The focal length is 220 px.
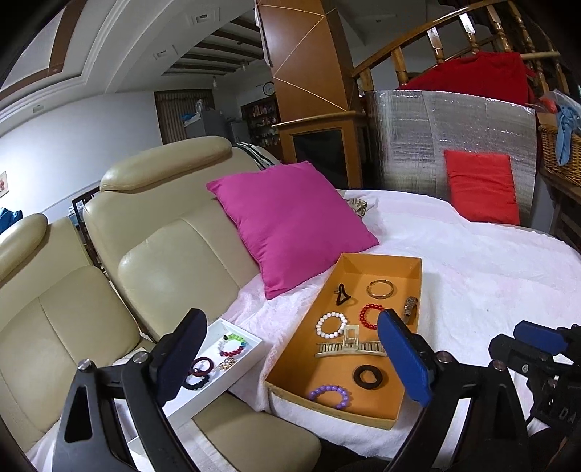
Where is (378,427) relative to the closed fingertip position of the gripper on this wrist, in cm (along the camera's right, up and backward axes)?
(12.5, -21.6, -9.0)

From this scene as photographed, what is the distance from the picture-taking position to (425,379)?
0.203ft

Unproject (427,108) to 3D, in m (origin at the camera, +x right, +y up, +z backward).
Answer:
(0.694, 0.711, -0.802)

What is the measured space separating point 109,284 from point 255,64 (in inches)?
210.42

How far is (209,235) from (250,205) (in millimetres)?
134

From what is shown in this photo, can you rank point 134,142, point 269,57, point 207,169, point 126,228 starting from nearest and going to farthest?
point 126,228, point 207,169, point 269,57, point 134,142

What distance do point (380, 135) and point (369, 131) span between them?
63 millimetres

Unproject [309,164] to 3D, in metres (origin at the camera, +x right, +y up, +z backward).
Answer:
(0.067, 0.300, -0.750)

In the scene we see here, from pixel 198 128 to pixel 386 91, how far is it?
12.822 feet

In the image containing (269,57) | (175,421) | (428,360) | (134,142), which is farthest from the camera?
(134,142)

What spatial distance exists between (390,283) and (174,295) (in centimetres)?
50.6

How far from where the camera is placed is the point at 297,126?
1012mm

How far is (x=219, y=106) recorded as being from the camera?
171.54 inches

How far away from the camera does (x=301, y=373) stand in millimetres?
339

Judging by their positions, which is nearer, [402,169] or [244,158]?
[244,158]

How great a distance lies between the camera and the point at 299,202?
0.59 meters

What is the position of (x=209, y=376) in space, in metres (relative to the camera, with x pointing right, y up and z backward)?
(-0.152, -0.239, -0.350)

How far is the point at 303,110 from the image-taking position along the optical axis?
97.0 centimetres

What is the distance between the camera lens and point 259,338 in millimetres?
400

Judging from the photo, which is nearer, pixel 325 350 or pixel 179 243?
pixel 325 350

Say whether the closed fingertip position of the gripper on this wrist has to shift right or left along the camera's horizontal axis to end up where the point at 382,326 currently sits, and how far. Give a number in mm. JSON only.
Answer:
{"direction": "right", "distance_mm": 49}

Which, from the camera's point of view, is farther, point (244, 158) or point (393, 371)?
point (244, 158)

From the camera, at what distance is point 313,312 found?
0.42 metres

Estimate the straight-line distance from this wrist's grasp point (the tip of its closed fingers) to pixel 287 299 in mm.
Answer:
407

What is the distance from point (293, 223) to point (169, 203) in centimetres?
37.7

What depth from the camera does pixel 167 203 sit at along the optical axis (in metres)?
0.58

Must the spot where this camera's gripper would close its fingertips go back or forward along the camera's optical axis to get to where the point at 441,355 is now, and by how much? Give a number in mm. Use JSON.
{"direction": "back", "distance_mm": 62}
